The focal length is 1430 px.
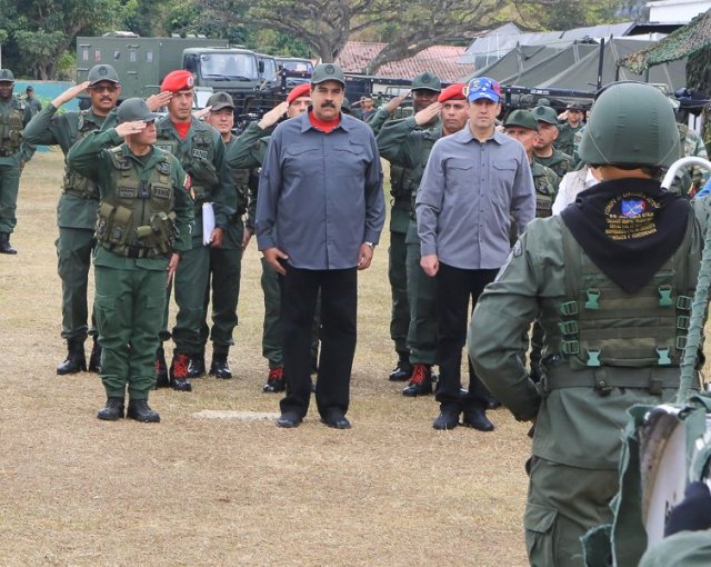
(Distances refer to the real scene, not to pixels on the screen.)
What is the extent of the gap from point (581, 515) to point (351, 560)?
218 cm

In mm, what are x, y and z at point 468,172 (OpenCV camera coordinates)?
(637, -624, 8062)

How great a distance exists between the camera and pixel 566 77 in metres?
23.6

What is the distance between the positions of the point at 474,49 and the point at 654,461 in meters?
41.0

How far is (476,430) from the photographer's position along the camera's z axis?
27.1 feet

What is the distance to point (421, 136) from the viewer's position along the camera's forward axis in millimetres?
9383

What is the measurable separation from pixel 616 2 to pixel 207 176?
50.7m

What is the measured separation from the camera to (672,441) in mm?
2674

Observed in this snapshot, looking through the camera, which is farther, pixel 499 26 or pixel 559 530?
pixel 499 26

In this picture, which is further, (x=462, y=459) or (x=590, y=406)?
(x=462, y=459)

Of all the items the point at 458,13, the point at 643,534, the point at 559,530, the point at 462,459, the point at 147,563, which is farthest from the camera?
the point at 458,13

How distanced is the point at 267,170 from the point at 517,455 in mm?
2107

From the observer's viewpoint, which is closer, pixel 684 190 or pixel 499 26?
pixel 684 190

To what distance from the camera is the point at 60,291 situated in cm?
1355

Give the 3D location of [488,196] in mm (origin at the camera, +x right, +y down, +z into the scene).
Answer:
(752, -494, 8086)

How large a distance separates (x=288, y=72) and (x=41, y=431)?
20.0 metres

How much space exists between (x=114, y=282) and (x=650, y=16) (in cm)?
2973

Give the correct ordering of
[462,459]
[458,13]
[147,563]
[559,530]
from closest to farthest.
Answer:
[559,530], [147,563], [462,459], [458,13]

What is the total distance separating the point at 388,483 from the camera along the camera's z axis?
7062 mm

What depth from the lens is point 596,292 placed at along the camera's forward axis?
12.6 feet

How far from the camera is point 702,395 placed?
9.16ft

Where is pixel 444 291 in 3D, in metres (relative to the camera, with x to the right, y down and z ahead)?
(0.51, 0.05, 8.13)

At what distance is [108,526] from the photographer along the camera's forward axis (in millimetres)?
6191
